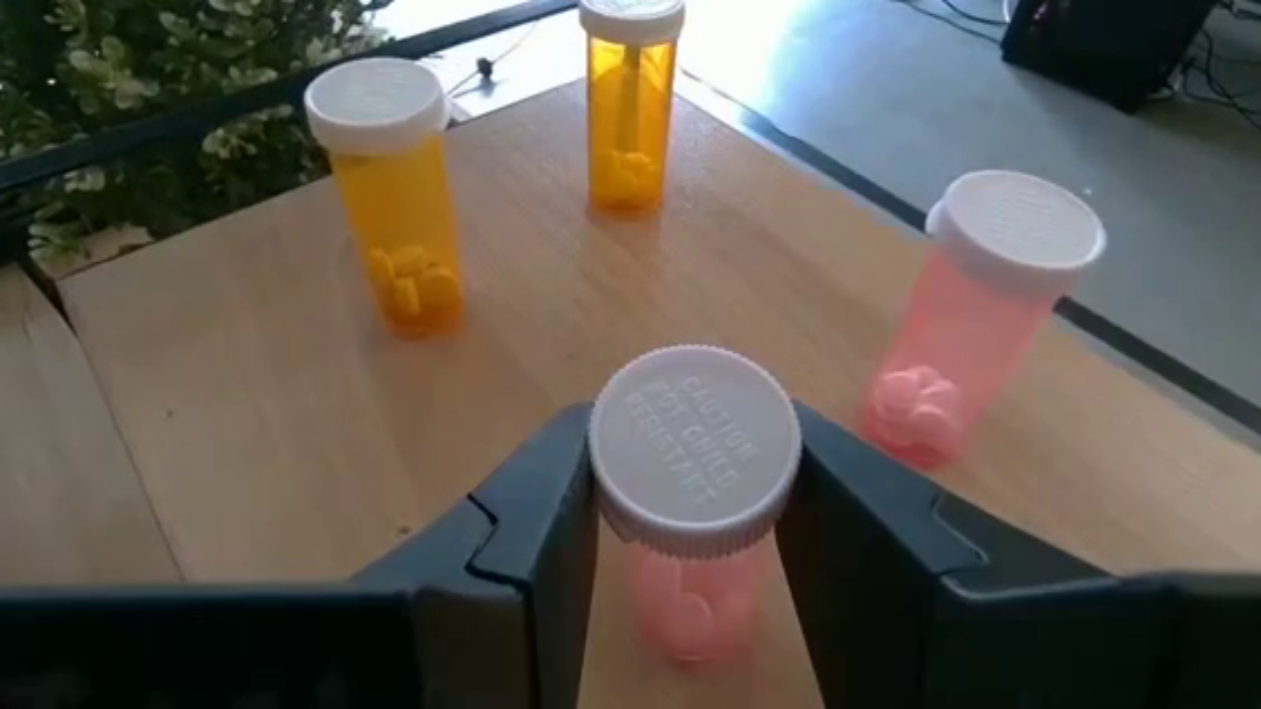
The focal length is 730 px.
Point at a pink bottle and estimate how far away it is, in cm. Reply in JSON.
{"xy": [1018, 231], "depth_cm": 11.9}
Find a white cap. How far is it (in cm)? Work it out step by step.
Pixel: (694, 432)
Endpoints: (695, 347), (695, 558)
Size in pixels = 558 - 347 = 211 px
Physical size ≈ 2.7 cm
Depth = focal length · physical size / size in pixels = 730 · 2.7 / 211 = 9.3 cm
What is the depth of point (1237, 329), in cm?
155.4
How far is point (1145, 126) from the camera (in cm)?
210.1
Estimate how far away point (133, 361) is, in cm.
17.1
